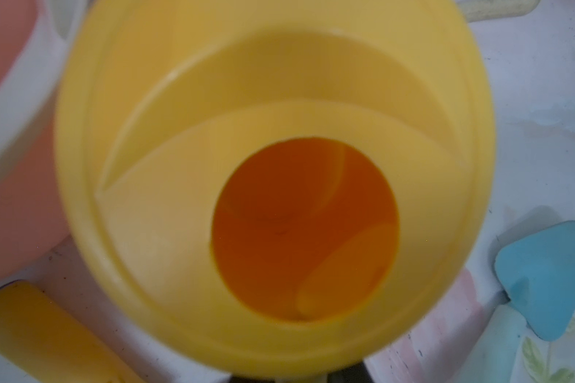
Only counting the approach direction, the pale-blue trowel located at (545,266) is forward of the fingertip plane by 8.3 centimetres.
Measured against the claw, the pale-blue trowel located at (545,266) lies right.
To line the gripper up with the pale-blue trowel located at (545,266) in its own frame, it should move 19.9 centimetres to the right and 6.3 centimetres down.
